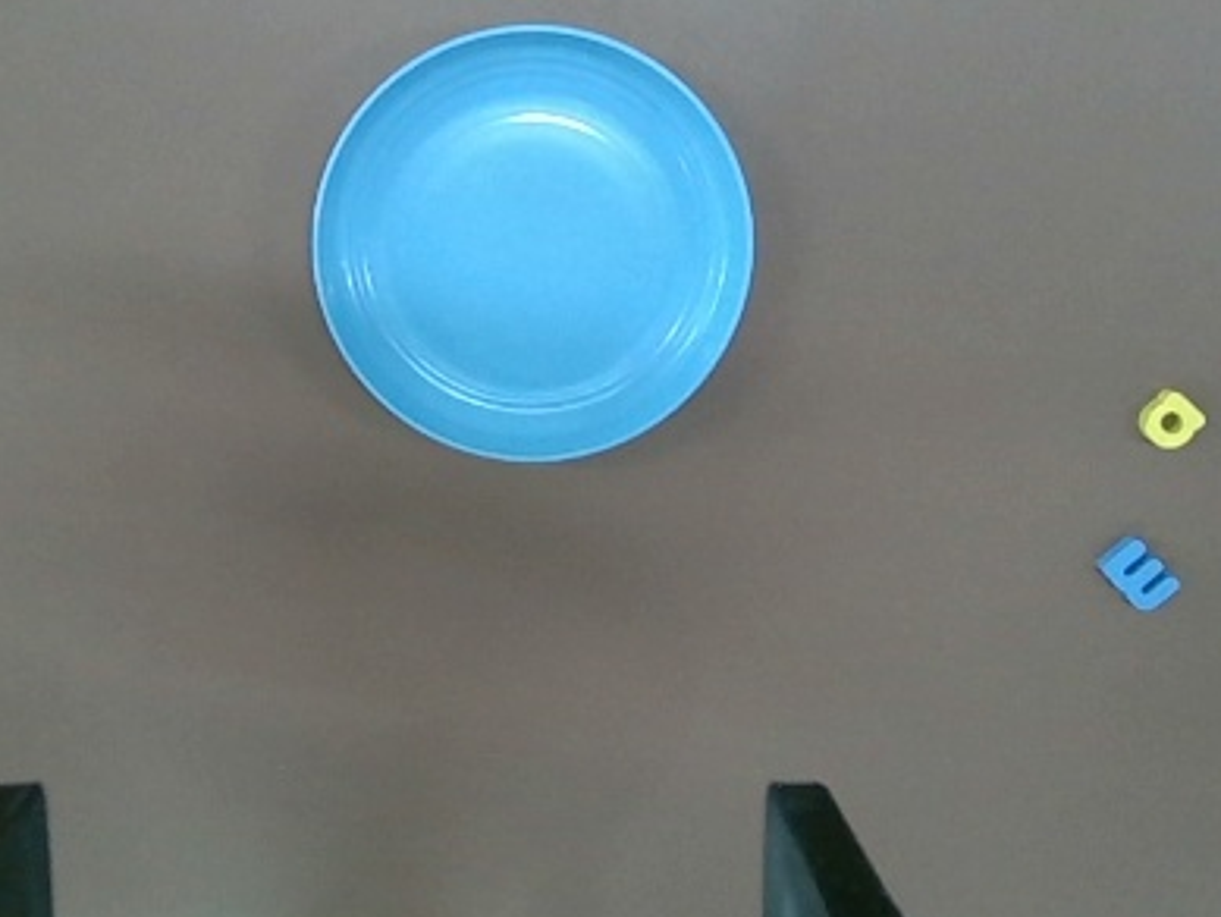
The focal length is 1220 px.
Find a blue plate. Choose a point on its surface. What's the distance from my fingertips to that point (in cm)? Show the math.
Where the fingertips would meet: pixel (410, 809), depth ≈ 16.4 cm
Blue plate: pixel (538, 243), depth ≈ 56.1 cm
Forward = object depth - fingertip depth = 56.1 - 16.4 = 39.7 cm
Right of the fingertips ≈ 3.4 cm
Down from the fingertips ≈ -11.1 cm
Distance = √(forward² + right² + down²) = √(39.7² + 3.4² + (-11.1)²) = 41.4 cm
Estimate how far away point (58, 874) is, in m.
0.652
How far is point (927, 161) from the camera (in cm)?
55.7
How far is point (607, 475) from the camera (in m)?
0.594
